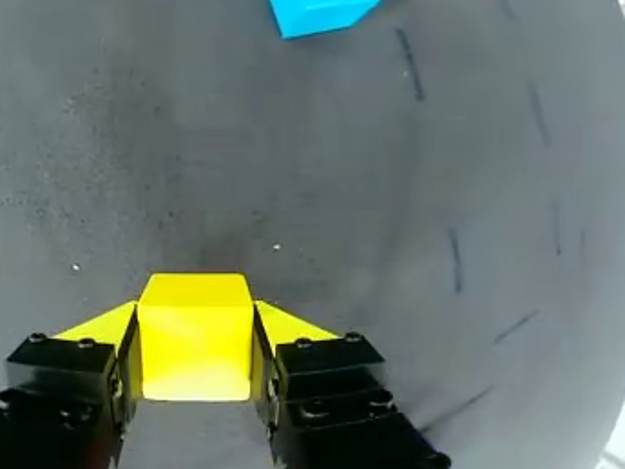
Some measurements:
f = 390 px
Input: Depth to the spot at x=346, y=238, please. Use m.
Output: Roughly 0.151 m.
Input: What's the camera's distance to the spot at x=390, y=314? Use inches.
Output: Roughly 6.5 in.
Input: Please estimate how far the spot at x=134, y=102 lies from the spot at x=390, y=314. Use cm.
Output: Roughly 13.4 cm.
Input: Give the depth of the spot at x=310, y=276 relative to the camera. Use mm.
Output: Roughly 149 mm.
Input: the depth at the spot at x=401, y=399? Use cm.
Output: Roughly 17.6 cm.
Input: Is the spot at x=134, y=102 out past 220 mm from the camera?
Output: No.
